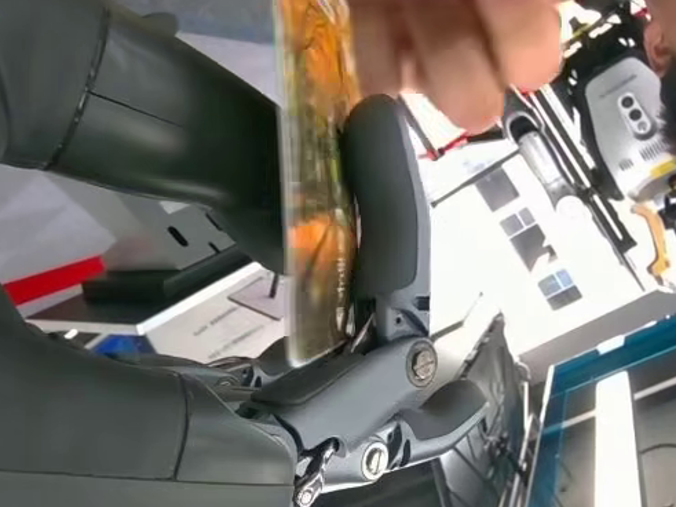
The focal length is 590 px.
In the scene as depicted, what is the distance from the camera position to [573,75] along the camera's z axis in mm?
1607

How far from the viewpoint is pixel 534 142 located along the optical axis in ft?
5.479

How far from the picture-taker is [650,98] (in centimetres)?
146.3

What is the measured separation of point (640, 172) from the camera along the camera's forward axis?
150.7 cm

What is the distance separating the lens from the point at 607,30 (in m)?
1.548

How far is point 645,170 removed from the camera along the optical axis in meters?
1.500

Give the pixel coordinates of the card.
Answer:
(310, 126)
